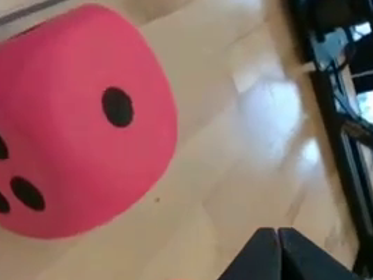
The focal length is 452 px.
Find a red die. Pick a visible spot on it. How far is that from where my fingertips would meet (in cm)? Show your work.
Where the fingertips would meet: pixel (269, 247), depth ≈ 11.0 cm
Red die: pixel (50, 123), depth ≈ 17.3 cm
Ahead = object depth − fingertip depth = 17.3 − 11.0 = 6.3 cm
Right of the fingertips ≈ -7.8 cm
Down from the fingertips ≈ -3.7 cm
Distance = √(ahead² + right² + down²) = √(6.3² + (-7.8)² + (-3.7)²) = 10.7 cm
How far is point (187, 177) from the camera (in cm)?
37.2
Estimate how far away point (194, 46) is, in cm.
39.6
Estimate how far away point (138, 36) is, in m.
0.214
